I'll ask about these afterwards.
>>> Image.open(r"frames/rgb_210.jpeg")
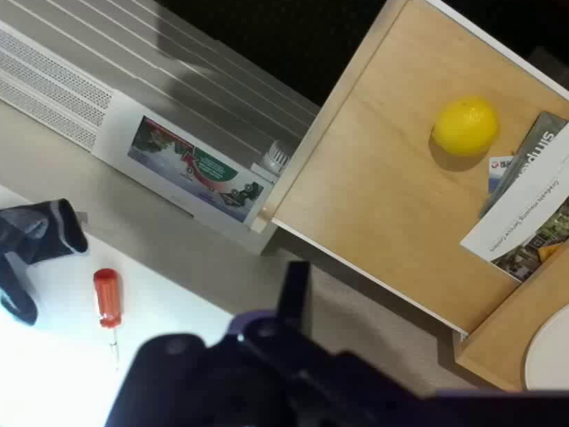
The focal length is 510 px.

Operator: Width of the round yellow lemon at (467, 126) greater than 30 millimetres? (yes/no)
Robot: yes
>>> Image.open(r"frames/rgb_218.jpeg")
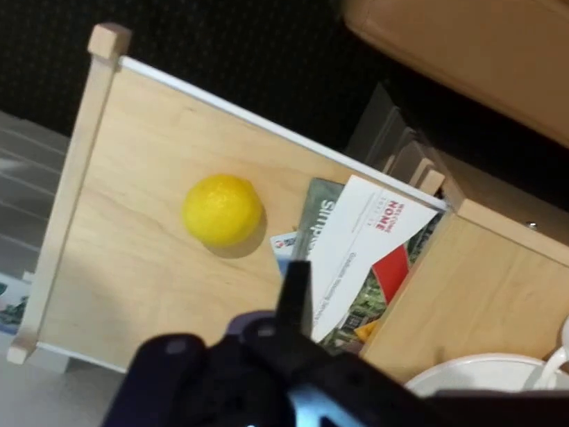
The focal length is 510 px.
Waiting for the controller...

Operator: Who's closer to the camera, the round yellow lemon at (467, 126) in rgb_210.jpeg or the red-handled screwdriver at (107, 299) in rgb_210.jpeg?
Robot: the round yellow lemon
